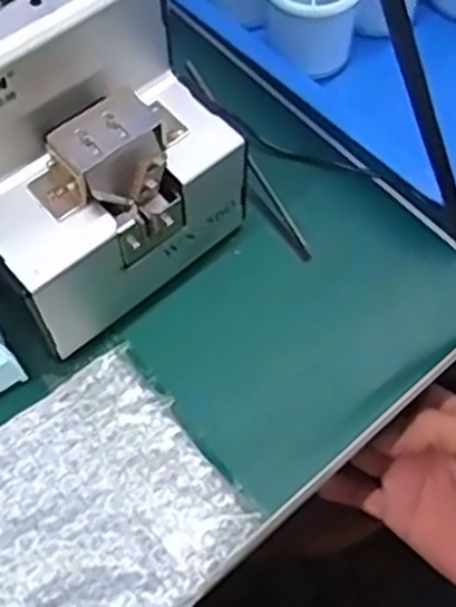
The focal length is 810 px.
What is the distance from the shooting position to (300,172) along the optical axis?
458 mm

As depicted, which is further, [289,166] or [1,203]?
[289,166]

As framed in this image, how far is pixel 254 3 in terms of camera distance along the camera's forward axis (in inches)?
18.49

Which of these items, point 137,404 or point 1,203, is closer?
point 1,203

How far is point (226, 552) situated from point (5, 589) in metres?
0.096

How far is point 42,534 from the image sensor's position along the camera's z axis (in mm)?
367

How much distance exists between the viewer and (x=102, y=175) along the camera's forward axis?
34.4cm

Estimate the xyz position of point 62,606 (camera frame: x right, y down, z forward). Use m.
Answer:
(-0.069, 0.127, 0.351)

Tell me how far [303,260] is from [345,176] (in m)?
0.058

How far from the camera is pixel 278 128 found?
1.554 feet

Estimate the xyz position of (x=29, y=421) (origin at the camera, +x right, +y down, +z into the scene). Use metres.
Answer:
(-0.095, 0.056, 0.393)

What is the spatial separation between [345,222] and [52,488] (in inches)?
7.93

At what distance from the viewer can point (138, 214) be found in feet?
1.185

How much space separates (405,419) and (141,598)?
0.170 m

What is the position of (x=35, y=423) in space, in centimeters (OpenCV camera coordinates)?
(-9.2, 5.7, 39.3)

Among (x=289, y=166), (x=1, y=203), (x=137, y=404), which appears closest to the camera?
(x=1, y=203)

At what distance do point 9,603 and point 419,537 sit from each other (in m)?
0.217

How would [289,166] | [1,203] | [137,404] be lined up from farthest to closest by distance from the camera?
[289,166], [137,404], [1,203]

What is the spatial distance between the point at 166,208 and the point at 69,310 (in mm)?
65

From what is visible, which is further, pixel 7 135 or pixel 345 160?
pixel 345 160

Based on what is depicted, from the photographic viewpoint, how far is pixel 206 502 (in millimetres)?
374

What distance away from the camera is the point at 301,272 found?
0.436 metres

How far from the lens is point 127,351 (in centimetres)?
41.0
